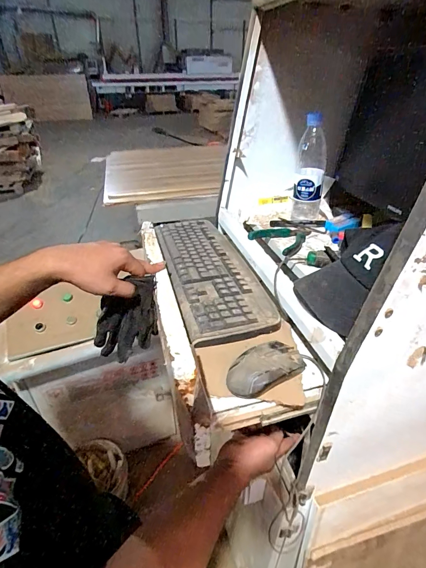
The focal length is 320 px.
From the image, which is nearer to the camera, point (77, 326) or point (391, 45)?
point (391, 45)

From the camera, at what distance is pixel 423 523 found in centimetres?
69.2

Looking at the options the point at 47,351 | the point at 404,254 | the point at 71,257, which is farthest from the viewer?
the point at 47,351

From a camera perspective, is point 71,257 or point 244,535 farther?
point 244,535

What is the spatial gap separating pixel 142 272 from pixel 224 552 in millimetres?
1215

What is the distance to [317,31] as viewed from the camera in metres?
0.519

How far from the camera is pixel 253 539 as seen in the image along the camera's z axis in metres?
1.005

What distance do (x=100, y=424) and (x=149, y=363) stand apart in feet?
1.101

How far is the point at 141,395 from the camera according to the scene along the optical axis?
1.240 meters

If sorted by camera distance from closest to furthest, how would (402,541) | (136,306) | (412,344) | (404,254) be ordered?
(404,254) → (412,344) → (136,306) → (402,541)

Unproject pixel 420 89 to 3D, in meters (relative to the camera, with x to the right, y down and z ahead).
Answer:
(0.350, -0.327, 0.538)

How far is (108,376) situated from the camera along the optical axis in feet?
3.766

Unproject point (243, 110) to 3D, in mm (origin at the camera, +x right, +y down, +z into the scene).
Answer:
(66, -381, 701)

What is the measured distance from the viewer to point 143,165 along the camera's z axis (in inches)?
91.16

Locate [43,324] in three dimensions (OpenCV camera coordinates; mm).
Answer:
(-518, 124, 976)

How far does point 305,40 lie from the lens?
21.81 inches

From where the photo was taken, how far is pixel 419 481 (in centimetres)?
63.3

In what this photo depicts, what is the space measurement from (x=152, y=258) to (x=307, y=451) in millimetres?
425

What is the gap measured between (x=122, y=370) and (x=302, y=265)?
0.834 metres

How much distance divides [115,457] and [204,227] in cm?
100.4

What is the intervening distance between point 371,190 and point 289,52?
14.08 inches

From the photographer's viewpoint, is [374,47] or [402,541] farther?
[402,541]

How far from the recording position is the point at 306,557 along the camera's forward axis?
634 millimetres
